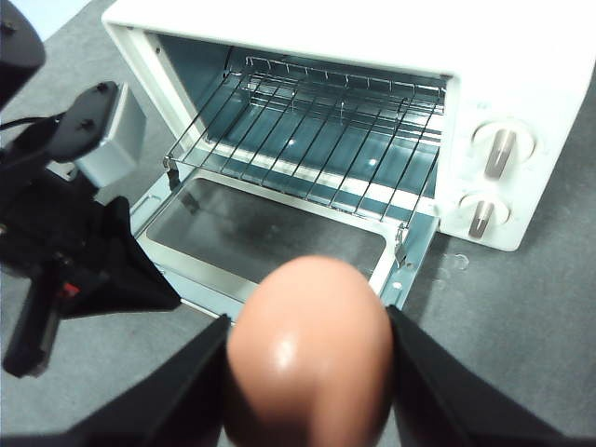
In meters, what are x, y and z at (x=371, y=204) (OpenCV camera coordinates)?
(0.063, -0.017, 0.403)

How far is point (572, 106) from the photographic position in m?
0.226

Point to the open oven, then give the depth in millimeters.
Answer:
(372, 36), 265 millimeters

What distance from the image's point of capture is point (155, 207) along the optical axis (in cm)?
49.4

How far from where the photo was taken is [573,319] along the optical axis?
0.345 meters

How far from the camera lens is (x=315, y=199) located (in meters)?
0.446

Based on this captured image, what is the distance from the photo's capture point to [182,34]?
0.324 m

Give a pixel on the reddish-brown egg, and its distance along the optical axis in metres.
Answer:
(308, 358), 0.085 metres

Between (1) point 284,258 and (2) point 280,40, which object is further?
(1) point 284,258

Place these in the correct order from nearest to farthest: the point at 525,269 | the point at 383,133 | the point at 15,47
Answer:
the point at 15,47
the point at 525,269
the point at 383,133

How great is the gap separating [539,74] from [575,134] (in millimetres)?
277

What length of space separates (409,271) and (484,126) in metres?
0.164

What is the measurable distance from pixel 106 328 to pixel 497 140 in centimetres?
38.5

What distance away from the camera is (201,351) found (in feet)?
0.313

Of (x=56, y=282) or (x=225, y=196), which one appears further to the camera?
(x=225, y=196)

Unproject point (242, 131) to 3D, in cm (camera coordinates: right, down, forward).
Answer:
(-7.3, -10.5, 48.9)

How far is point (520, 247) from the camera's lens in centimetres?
38.8

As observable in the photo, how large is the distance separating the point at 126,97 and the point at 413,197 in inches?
9.38

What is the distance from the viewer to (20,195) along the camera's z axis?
0.237 meters
